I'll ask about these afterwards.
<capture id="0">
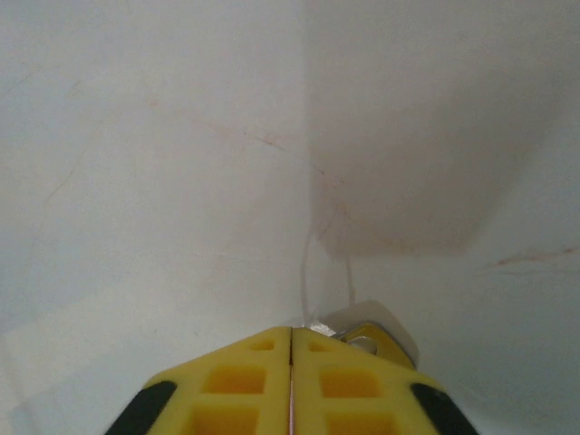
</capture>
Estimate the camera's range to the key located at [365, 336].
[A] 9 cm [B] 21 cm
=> [A]
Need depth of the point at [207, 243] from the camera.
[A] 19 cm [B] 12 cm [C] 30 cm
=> [B]
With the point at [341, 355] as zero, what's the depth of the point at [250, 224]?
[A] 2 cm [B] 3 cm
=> [B]
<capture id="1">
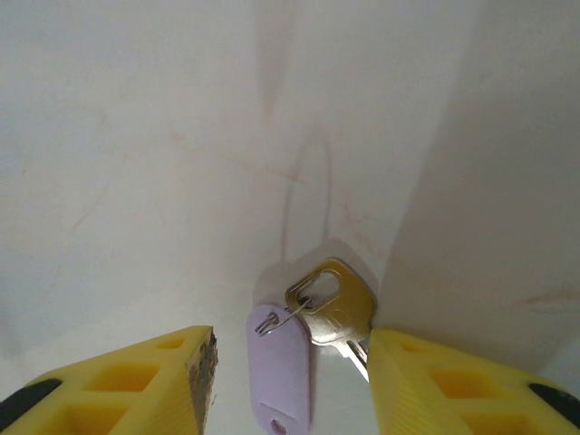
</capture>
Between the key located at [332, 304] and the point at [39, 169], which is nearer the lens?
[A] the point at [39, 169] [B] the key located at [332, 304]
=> [B]
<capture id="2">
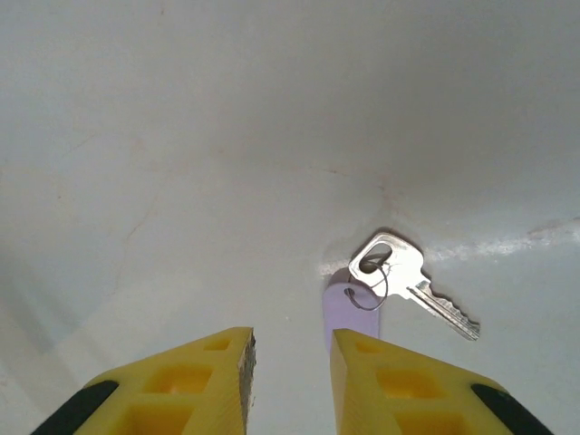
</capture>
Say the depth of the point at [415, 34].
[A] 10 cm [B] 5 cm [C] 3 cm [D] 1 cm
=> [A]
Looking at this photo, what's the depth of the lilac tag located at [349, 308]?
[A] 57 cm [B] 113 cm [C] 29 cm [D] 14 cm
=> [D]
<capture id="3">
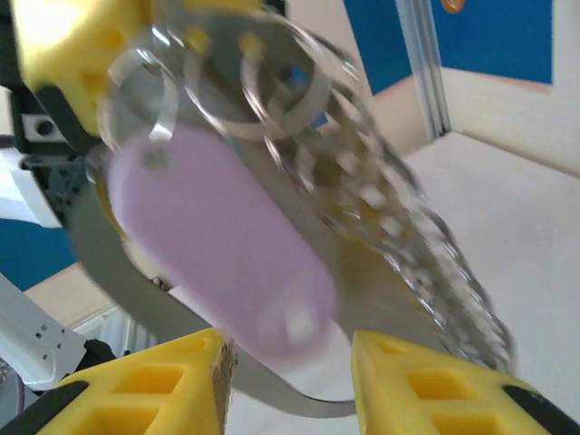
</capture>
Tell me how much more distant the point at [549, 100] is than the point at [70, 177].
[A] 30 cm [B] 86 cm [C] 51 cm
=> [A]
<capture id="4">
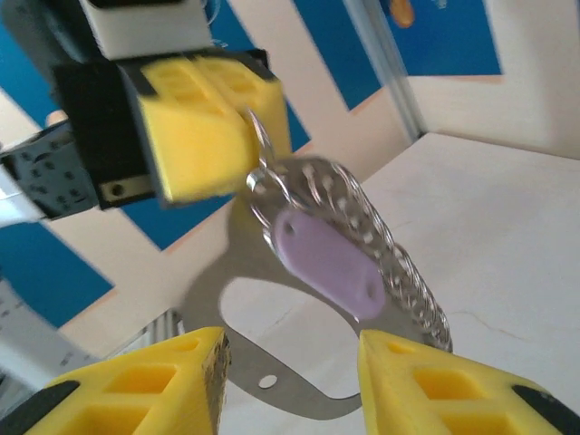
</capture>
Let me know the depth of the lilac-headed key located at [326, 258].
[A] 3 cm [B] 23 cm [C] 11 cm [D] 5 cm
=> [C]
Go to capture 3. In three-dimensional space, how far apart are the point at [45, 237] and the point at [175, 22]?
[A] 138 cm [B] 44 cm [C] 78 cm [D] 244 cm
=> [C]
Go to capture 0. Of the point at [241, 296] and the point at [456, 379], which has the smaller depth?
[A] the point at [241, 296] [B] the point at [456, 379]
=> [B]
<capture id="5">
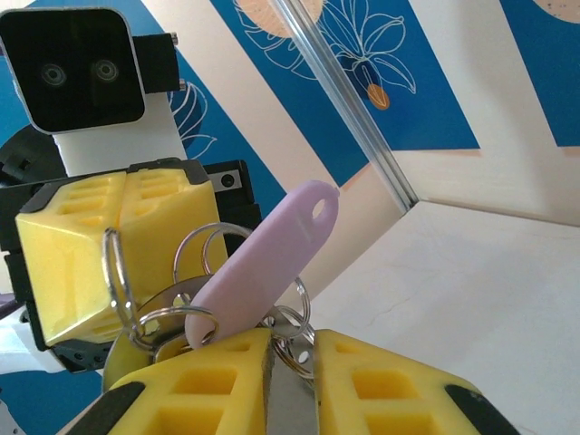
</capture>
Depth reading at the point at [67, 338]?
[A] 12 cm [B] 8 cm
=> [B]
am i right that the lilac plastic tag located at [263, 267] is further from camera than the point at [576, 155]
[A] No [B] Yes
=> [A]
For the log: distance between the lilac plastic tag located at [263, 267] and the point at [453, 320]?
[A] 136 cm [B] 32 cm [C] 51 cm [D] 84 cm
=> [C]
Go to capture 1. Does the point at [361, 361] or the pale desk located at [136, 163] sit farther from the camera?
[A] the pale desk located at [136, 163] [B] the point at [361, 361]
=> [A]
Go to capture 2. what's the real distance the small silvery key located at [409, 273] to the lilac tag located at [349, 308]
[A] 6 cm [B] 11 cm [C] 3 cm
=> [C]
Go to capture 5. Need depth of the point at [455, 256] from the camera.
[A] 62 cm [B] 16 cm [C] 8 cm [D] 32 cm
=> [A]
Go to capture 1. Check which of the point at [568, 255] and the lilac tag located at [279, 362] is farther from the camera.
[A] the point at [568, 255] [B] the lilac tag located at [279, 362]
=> [B]
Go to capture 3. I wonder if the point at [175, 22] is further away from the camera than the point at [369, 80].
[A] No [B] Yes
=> [A]
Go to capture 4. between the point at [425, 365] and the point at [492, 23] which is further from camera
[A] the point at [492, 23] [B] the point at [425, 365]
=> [A]
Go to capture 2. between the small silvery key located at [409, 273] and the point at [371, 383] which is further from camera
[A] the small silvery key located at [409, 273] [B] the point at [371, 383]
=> [A]
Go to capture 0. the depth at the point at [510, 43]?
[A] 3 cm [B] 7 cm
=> [B]
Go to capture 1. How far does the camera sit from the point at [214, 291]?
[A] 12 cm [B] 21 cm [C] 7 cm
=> [A]
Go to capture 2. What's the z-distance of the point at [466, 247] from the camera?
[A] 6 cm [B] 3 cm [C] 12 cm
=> [C]
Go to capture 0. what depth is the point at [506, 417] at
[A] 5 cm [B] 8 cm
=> [B]
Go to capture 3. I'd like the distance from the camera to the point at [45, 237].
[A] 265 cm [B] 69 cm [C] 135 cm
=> [B]
